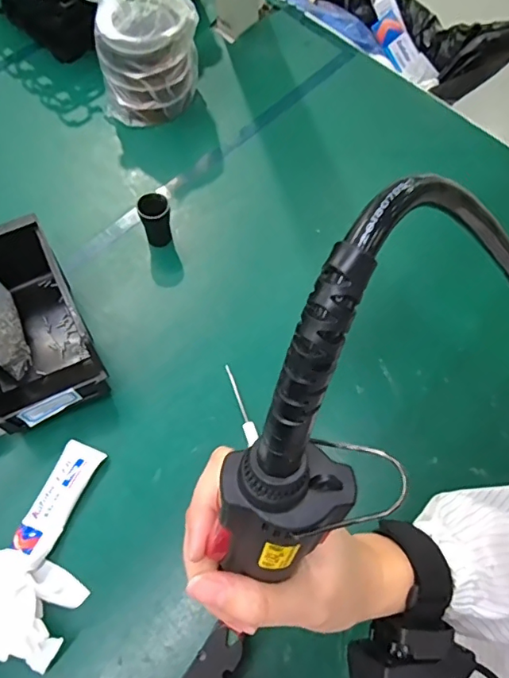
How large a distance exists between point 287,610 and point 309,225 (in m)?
0.46

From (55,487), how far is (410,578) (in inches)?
12.04

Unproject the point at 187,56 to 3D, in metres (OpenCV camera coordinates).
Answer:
(-0.077, -0.323, 0.624)

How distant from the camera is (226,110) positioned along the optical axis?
2.221 feet

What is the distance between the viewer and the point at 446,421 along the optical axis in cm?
49.7

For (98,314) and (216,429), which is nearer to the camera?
(216,429)

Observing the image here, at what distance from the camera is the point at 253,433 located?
18.66 inches

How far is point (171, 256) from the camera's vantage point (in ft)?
1.87

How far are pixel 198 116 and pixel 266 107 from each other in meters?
0.09

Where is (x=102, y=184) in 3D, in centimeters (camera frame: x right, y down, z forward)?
(-17.3, -17.4, 60.5)

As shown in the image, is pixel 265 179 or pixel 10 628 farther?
pixel 265 179

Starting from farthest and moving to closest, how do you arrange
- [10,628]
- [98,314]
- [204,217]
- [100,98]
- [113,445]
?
[100,98], [204,217], [98,314], [113,445], [10,628]

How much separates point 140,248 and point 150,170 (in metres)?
0.12

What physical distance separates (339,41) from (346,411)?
0.53m

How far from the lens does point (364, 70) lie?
0.71 metres

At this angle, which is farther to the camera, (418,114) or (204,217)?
(418,114)

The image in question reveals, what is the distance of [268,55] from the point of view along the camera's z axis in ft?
2.38

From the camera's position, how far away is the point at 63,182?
60.7 cm

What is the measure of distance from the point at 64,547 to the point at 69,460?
0.241 ft

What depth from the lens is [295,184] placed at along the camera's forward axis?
24.34 inches

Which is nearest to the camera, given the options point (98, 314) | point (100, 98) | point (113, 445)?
point (113, 445)

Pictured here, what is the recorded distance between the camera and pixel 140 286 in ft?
1.81

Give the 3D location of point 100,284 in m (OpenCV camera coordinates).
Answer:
(-0.161, -0.055, 0.548)
